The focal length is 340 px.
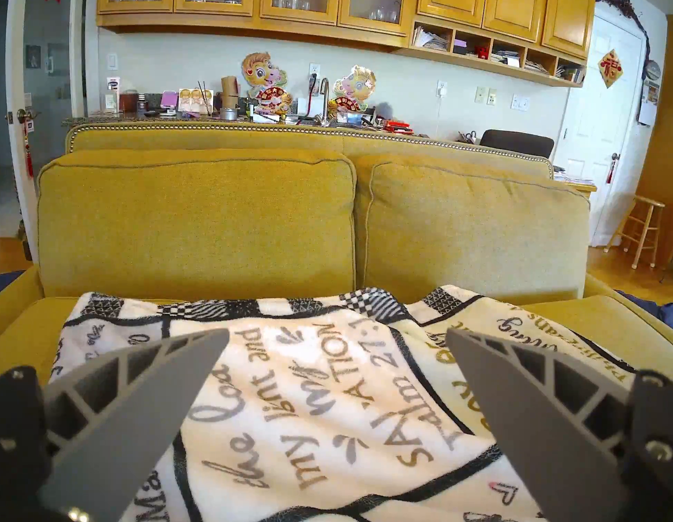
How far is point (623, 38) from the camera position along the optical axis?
2.166 meters

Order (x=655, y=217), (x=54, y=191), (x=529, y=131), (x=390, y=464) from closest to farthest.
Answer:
1. (x=390, y=464)
2. (x=54, y=191)
3. (x=529, y=131)
4. (x=655, y=217)

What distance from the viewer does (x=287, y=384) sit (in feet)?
1.174

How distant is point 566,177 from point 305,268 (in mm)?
2270

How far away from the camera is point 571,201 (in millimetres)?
795

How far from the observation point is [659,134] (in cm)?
253.8

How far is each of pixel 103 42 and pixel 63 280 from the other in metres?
1.931

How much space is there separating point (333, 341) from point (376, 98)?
2.115m

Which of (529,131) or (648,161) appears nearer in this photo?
(529,131)

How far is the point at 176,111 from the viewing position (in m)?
1.616

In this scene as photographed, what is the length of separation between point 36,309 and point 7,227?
7.736ft

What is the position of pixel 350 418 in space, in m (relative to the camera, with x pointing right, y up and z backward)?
(0.014, -0.155, -0.328)

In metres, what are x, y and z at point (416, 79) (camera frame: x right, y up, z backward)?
(0.549, 1.223, -2.146)

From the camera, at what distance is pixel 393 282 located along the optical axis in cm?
70.9

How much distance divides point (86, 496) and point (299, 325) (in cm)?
39.8

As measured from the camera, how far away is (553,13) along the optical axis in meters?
1.780

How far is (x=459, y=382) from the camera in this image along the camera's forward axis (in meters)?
0.386

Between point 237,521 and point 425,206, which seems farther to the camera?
point 425,206

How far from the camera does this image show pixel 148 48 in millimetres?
1740

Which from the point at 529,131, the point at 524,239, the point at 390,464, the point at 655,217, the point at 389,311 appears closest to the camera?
the point at 390,464

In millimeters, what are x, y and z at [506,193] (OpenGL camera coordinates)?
(395, 153, -745)

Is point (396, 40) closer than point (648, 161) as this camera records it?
Yes

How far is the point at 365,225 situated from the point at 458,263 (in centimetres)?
21.2
